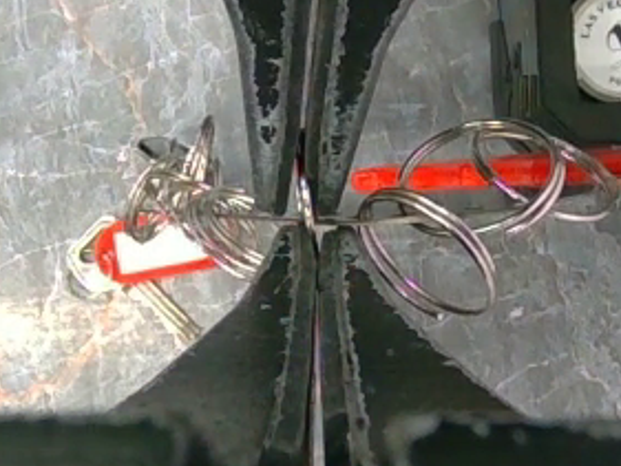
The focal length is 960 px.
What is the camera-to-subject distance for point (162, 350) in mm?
340

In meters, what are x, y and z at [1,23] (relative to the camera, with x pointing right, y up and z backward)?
(-0.108, 0.074, -0.329)

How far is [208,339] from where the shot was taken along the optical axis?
0.101 m

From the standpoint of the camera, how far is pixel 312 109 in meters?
0.128

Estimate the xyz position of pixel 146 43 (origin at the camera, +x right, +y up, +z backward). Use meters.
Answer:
(-0.057, 0.067, -0.330)

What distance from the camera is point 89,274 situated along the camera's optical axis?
337 millimetres

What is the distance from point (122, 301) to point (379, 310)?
0.241m

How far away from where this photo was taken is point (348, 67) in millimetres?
118

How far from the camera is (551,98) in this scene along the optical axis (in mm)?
276

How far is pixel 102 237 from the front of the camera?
13.13 inches

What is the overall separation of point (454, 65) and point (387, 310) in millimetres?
236

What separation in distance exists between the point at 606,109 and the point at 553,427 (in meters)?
0.259

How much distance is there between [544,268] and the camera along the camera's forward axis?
33.8 cm

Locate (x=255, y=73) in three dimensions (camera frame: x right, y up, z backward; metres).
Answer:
(-0.007, 0.020, -0.121)

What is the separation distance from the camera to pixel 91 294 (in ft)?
1.108

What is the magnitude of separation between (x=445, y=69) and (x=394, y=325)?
0.790 feet

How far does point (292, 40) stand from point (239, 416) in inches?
2.10

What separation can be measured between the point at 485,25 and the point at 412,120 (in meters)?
0.042
